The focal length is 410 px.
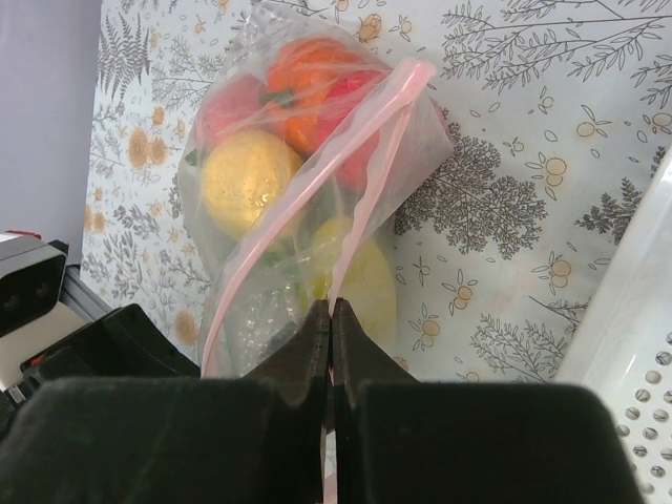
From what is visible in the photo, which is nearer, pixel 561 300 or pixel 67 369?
pixel 67 369

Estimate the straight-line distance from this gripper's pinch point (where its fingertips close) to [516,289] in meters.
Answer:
0.16

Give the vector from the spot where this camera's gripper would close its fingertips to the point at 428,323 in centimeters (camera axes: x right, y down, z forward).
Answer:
(6.8, 2.9, 14.6)

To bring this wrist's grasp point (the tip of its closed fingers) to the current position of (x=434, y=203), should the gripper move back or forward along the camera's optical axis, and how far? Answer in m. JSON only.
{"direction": "forward", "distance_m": 0.134}

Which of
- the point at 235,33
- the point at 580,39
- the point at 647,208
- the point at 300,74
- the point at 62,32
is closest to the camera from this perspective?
the point at 647,208

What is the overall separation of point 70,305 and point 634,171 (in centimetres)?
72.6

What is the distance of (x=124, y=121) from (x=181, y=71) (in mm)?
125

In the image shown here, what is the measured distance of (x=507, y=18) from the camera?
0.804 ft

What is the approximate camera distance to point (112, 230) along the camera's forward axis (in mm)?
542

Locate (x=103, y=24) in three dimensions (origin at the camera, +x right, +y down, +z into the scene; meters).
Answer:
(-0.290, -0.288, 0.507)

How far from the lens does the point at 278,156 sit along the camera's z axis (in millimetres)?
257

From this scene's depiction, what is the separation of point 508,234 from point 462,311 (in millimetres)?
60

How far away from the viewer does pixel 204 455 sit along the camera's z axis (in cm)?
3.0

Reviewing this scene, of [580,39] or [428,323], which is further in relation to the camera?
[428,323]

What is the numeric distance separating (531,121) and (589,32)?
0.170ft

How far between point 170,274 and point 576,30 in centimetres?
43.3

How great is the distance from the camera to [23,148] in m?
0.53

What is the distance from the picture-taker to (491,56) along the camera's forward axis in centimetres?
25.2

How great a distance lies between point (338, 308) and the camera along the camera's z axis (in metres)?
0.13

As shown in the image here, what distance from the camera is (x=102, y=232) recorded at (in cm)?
56.0

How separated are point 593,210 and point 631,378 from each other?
0.09 m

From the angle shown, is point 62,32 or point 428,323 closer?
point 428,323

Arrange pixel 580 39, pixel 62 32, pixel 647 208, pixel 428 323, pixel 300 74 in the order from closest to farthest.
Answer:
pixel 647 208 → pixel 580 39 → pixel 300 74 → pixel 428 323 → pixel 62 32

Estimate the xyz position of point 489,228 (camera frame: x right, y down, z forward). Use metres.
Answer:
(0.098, -0.018, 0.264)

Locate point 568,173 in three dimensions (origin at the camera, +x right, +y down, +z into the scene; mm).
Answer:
(134, -48, 235)

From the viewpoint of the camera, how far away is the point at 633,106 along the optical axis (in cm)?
21.5

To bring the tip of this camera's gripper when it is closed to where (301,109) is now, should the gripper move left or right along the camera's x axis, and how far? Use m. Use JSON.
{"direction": "left", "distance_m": 0.020}
